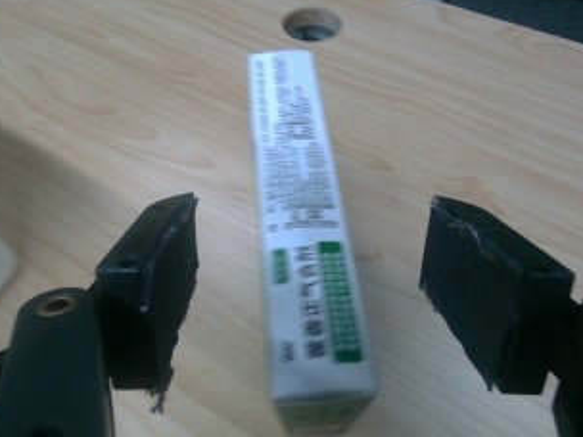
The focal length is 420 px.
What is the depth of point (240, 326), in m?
0.210
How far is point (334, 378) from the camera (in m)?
0.108
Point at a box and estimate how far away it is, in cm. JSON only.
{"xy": [323, 368], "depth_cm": 10.9}
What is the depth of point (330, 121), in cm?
28.6
